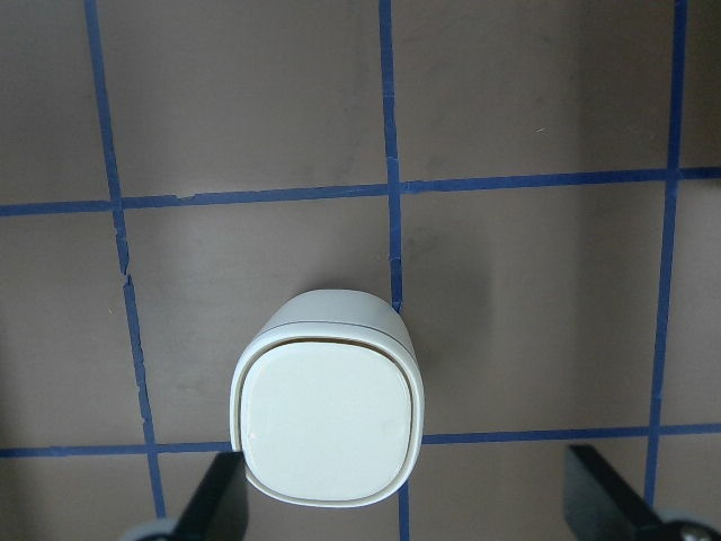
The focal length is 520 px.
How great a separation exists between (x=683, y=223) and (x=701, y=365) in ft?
0.442

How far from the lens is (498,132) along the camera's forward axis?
0.435 meters

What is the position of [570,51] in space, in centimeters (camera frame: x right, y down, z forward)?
(16.4, -17.5, 42.0)

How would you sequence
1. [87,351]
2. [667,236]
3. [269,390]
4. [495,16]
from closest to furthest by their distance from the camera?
[269,390] < [495,16] < [667,236] < [87,351]

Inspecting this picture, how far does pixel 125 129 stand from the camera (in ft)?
1.448

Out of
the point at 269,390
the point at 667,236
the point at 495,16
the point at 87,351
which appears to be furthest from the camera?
the point at 87,351

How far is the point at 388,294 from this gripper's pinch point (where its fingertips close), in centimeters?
31.0

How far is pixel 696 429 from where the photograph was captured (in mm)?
488

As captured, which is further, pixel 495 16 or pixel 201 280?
pixel 201 280

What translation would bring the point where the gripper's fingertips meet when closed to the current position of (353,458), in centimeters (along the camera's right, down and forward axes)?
(-2.0, 6.9, 19.2)

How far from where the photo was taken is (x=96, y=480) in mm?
515

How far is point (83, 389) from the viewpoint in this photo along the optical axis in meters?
0.495

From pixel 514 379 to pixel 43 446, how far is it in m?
0.462

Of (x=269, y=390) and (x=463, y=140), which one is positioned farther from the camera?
(x=463, y=140)

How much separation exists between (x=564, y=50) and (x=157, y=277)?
399 millimetres

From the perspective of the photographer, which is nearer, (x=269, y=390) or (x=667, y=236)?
(x=269, y=390)

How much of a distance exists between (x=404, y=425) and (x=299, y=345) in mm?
89

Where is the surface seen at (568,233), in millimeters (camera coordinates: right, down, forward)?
(174, -29, 452)

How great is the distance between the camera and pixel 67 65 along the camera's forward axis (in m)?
0.431

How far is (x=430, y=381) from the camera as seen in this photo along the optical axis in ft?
1.587

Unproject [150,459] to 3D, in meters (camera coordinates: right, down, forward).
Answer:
(-0.212, 0.188, 0.509)

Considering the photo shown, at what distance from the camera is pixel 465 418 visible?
491mm

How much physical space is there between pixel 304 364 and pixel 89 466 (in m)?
0.321

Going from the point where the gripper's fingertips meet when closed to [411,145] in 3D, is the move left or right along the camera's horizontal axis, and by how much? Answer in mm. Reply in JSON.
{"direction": "right", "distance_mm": 27}

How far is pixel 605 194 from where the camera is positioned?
44.3cm

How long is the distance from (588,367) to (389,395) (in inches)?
9.15

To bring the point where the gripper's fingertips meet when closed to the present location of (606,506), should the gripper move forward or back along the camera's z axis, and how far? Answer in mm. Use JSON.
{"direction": "back", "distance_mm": 40}
